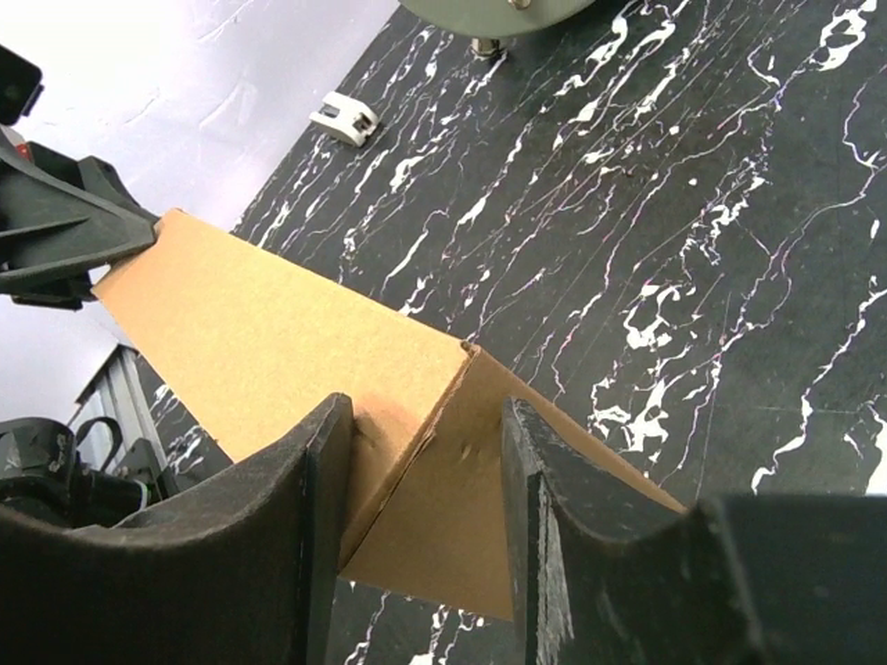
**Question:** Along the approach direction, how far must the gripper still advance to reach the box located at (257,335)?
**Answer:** Around 36mm forward.

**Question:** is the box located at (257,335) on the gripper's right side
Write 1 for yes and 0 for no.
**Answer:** 0

